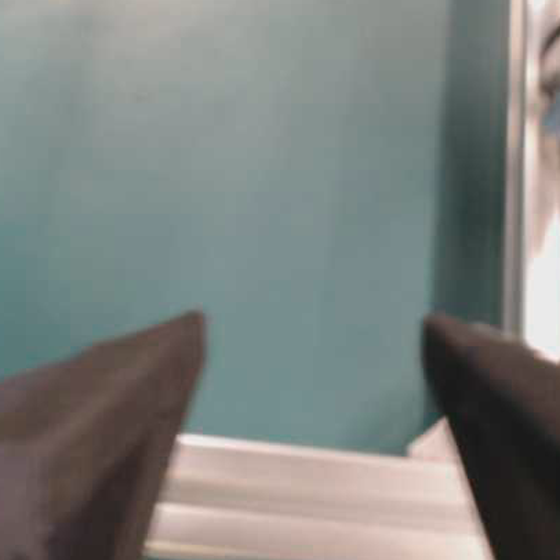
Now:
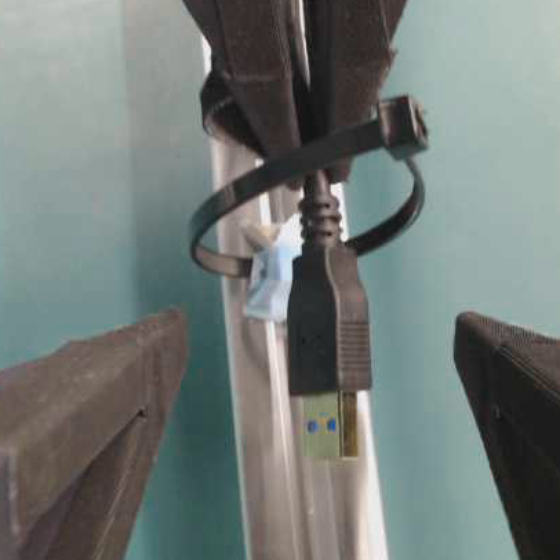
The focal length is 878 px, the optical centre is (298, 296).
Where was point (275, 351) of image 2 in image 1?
[557, 160]
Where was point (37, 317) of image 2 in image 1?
[369, 133]
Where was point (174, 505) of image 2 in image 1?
[449, 270]
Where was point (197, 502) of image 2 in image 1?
[466, 272]
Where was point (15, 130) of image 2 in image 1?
[368, 15]
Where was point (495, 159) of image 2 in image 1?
out of view
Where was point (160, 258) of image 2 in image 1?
[458, 114]
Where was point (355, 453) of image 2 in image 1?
out of view
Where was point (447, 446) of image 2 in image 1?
out of view
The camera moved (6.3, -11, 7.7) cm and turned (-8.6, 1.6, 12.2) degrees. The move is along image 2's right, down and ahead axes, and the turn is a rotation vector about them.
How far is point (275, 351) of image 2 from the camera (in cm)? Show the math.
In image 1: (557, 160)
Lens distortion: small
With the camera's turn undone = (557, 160) rotated by (8.6, -1.6, -12.2) degrees = (491, -28)
Shift in y = -28 − 351 = -379 px
Pixels from centre = -28 − 296 = -324 px
Depth = (focal length × move down − pixels from centre × move ahead) ÷ shift = (878 × (-11) − (-324) × 7.7) ÷ (-379) = (-9658 − (-2494.8)) ÷ (-379) = -7163.2 ÷ (-379) = 18.9 cm
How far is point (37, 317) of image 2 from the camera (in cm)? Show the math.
In image 1: (369, 133)
Lens distortion: small
With the camera's turn undone = (369, 133) rotated by (8.6, -1.6, -12.2) degrees = (295, -16)
Shift in y = -16 − 317 = -333 px
Pixels from centre = -16 − 296 = -312 px
Depth = (focal length × move down − pixels from centre × move ahead) ÷ shift = (878 × (-11) − (-312) × 7.7) ÷ (-333) = (-9658 − (-2402.4)) ÷ (-333) = -7255.6 ÷ (-333) = 21.8 cm
